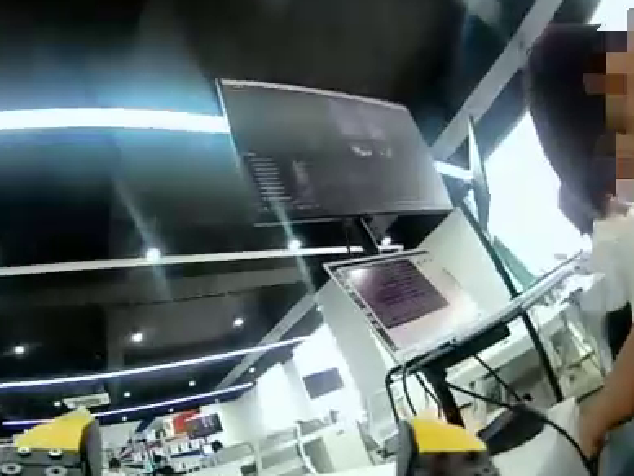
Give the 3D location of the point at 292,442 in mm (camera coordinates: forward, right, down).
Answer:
(2406, -129, 1634)

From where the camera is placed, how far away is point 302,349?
663.0cm

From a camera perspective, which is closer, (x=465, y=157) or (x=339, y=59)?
(x=339, y=59)

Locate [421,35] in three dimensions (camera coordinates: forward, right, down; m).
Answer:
(2.563, 1.008, -1.771)

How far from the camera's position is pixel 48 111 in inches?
49.74

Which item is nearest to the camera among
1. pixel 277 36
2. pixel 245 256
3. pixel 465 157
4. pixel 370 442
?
pixel 277 36

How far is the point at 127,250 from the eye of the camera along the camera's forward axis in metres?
2.988

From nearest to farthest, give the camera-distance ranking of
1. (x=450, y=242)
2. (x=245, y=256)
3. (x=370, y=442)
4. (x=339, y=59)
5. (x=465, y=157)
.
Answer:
(x=339, y=59) < (x=370, y=442) < (x=245, y=256) < (x=465, y=157) < (x=450, y=242)

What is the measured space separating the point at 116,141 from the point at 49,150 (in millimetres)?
518

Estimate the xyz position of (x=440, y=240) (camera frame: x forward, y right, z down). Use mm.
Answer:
(4976, 1890, 19)

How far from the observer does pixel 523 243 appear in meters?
3.920

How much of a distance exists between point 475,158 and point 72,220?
294.7 cm

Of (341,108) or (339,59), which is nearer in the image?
(341,108)

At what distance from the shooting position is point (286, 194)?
63.0 centimetres

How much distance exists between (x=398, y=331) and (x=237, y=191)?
2763 mm

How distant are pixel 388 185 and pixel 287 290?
4483 millimetres

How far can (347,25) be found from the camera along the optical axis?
2238 mm

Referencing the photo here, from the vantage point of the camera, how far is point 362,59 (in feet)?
8.381

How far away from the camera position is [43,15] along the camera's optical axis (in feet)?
3.746

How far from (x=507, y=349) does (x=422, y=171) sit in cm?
120.8

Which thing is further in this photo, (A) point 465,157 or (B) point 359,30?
(A) point 465,157

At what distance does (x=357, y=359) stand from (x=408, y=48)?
3.649 m

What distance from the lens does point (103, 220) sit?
259.0cm
